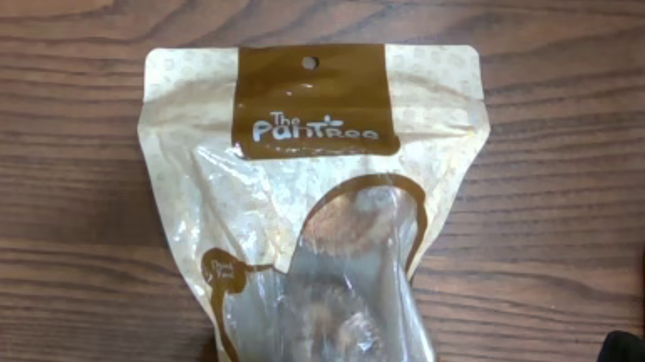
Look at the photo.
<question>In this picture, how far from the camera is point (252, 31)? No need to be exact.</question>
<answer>26 cm</answer>
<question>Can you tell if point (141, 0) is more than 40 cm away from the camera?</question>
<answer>nope</answer>
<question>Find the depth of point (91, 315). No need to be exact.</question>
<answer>25 cm</answer>
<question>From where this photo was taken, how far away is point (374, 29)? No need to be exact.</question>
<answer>26 cm</answer>
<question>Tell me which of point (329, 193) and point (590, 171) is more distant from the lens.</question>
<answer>point (590, 171)</answer>
